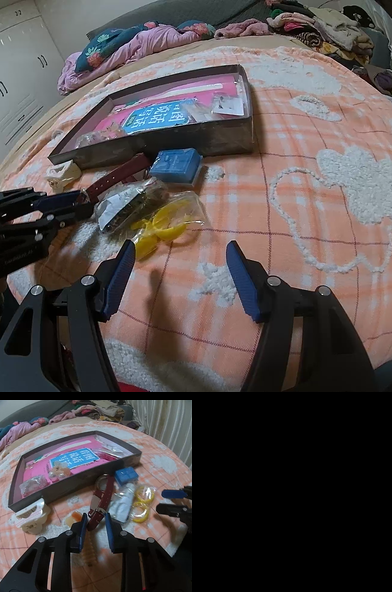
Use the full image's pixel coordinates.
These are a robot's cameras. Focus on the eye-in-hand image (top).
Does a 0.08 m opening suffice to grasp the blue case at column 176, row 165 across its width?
Yes

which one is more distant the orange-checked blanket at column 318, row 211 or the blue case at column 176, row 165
The blue case

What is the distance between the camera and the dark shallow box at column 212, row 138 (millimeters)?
~164 mm

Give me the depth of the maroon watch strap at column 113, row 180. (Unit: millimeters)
~173 mm

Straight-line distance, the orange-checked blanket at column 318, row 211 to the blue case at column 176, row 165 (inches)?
~4.9 in

